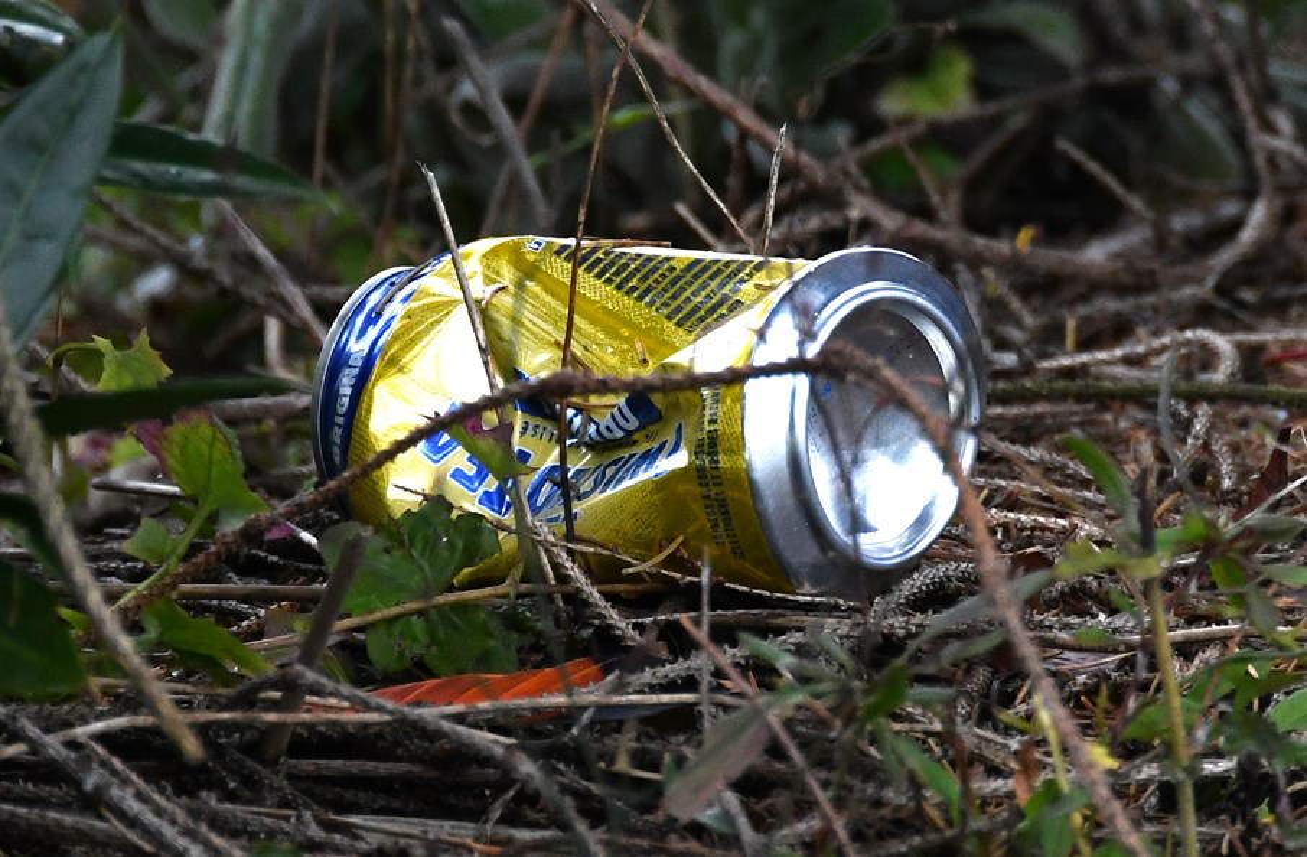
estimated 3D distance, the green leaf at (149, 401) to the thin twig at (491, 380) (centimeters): 8.2
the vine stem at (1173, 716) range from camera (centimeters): 37.1
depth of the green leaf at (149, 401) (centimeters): 37.9
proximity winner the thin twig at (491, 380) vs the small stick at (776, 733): small stick
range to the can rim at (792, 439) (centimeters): 42.1
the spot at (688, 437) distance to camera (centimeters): 43.9
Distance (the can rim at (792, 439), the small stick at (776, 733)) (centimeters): 7.2
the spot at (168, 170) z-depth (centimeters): 43.5
